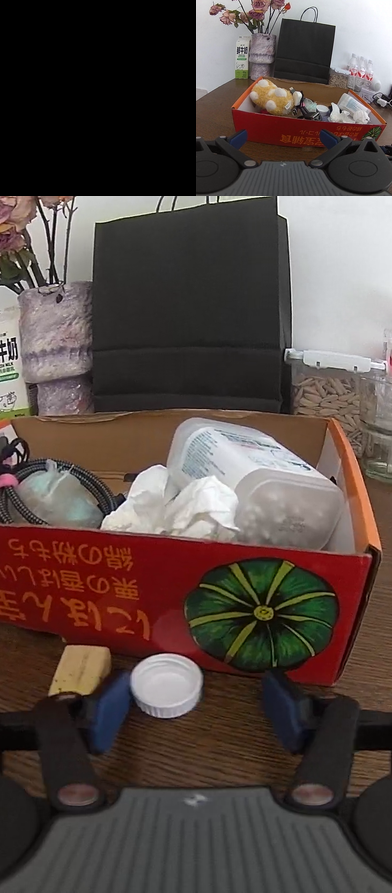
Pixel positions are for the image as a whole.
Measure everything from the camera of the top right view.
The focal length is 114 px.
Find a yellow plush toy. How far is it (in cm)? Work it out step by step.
Position in the image: (272, 99)
Endpoints: (266, 110), (278, 87)
Apparent size = sqrt((278 - 266)^2 + (110 - 87)^2) = 26 px
True size: about 4.9 cm
Distance = focal length * true size / apparent size = 114 * 4.9 / 26 = 21.5 cm
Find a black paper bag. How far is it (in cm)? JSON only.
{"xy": [304, 51], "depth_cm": 46.8}
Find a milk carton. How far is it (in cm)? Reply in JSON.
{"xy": [242, 59], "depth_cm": 53.2}
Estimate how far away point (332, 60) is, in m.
0.557
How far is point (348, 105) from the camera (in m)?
0.240
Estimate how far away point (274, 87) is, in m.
0.231
